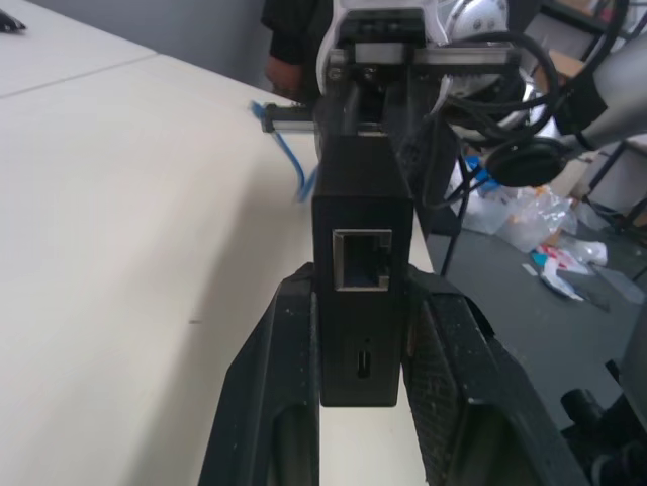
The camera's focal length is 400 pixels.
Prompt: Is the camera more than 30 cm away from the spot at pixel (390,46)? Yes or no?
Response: no

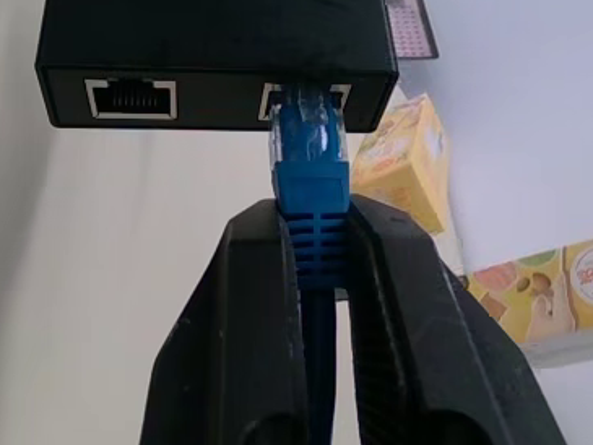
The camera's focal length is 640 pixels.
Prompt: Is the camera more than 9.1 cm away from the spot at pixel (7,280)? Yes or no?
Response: yes

